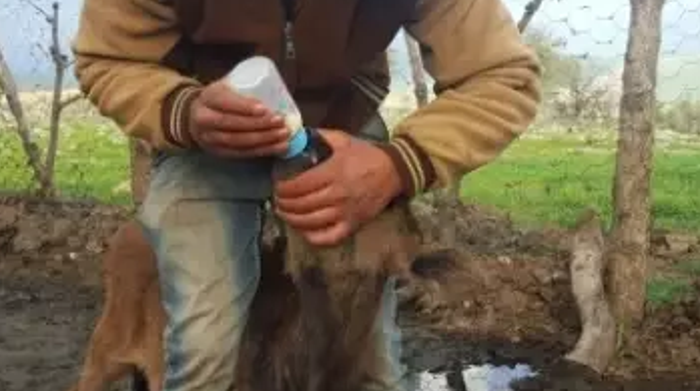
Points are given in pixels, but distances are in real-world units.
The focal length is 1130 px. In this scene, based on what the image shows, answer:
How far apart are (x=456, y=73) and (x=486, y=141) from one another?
223 mm

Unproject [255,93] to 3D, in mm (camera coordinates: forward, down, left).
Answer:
(2514, -228, 211)

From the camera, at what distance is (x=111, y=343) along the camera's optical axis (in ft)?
12.7

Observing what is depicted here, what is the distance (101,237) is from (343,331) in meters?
6.54

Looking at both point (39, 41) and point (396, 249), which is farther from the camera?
point (39, 41)

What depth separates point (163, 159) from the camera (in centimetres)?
315

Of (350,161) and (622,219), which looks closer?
(350,161)

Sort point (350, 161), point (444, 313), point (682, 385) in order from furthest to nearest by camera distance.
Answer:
point (444, 313)
point (682, 385)
point (350, 161)

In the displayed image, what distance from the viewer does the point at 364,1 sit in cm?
297

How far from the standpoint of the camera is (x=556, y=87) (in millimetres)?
15165

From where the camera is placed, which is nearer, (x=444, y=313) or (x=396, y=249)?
(x=396, y=249)

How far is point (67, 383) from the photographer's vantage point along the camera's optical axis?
5.96 metres

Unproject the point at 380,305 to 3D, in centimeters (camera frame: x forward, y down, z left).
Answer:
(287, 28, -8)

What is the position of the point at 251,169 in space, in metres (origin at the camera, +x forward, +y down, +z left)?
(3.07, -0.07, 0.27)

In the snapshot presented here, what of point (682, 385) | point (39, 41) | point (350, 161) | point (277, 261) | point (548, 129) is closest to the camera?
point (350, 161)

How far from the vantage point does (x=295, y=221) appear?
258 centimetres

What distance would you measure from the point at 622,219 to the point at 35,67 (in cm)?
664

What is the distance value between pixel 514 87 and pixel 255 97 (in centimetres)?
87

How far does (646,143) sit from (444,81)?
3448 millimetres

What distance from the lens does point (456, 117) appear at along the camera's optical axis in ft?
9.69

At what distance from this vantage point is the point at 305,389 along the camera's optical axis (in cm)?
287

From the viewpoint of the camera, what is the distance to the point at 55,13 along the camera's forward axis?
10511 millimetres

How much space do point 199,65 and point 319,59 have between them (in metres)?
0.37
